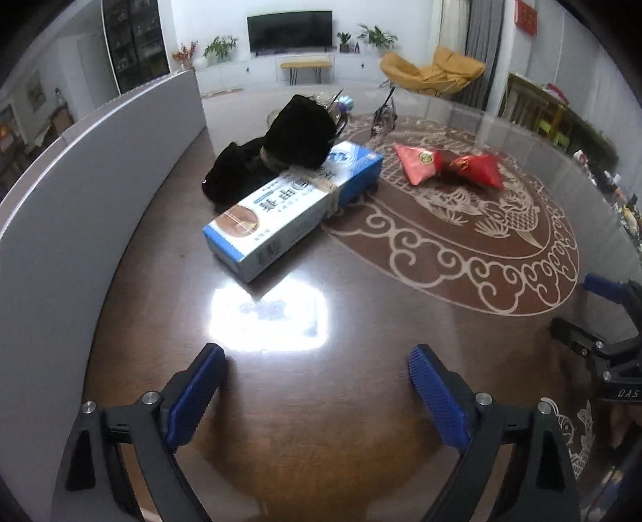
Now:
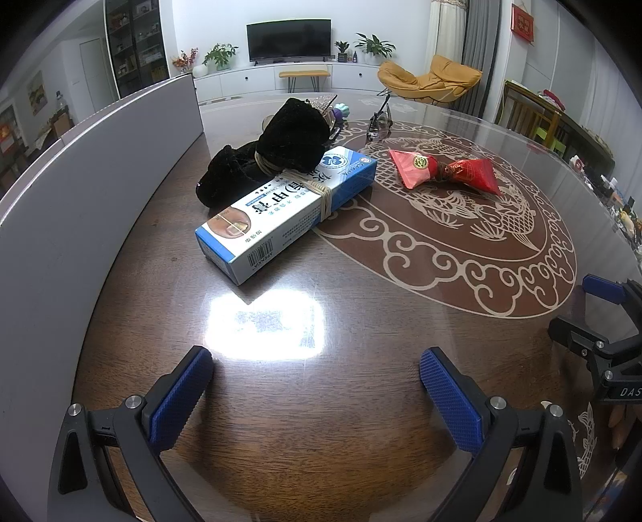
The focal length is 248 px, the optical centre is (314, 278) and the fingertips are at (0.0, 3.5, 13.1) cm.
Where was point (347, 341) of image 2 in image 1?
[354, 338]
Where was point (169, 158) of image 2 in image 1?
[173, 153]
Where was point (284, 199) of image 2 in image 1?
[291, 197]
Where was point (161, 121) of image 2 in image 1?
[165, 116]
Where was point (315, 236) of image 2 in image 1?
[322, 233]
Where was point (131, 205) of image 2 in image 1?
[136, 202]
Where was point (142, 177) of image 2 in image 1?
[146, 173]
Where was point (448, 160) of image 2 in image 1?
[453, 156]
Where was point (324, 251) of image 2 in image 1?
[332, 248]
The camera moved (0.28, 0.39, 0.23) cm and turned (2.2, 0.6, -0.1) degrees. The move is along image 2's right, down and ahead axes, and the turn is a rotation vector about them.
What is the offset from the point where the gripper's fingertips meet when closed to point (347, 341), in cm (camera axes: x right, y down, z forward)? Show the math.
In image 1: (354, 338)
Lens distortion: small
Without the rotation = (354, 338) rotated by (-2.2, -0.6, 0.1) degrees = (352, 348)
Parallax in y = 348 - 341 = 7 px, too small to triangulate
Depth by eye ≈ 11.1 cm
Right of the camera = (x - centre x) * depth / focal length = (347 - 314) * 11.1 / 248 = 1.5 cm
Down from the camera = (y - centre y) * depth / focal length = (341 - 278) * 11.1 / 248 = 2.8 cm
Offset = (right, down, depth) - fingertips = (1.5, 2.8, 11.1) - (0.0, 3.5, 13.1) = (1.5, -0.7, -2.0) cm
Is that point where the fingertips would close? maybe
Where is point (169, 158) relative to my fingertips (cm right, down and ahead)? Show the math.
In image 1: (173, 153)
Lens distortion: too large to triangulate
Depth by eye ≈ 20.9 cm
Right of the camera ≈ -15.4 cm
Down from the camera ≈ -12.8 cm
Offset = (right, down, depth) - fingertips = (-15.4, -12.8, 20.9) - (0.0, 3.5, 13.1) = (-15.4, -16.3, 7.8) cm
Is that point where the fingertips would close? no
